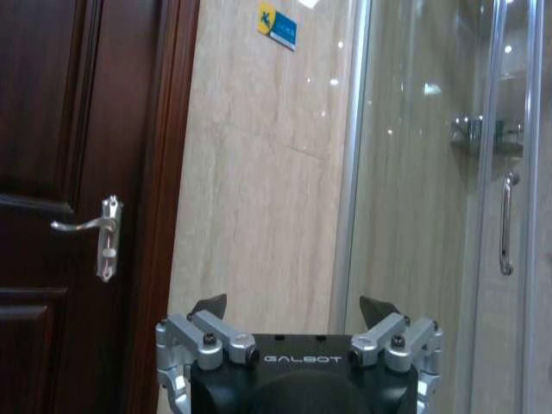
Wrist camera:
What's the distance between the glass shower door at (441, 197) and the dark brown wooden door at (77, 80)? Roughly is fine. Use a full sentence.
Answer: The straight-line distance between the glass shower door at (441, 197) and the dark brown wooden door at (77, 80) is 83 centimeters.
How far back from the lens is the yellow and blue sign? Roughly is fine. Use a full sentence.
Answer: The camera sees the yellow and blue sign at a depth of 75 centimeters.
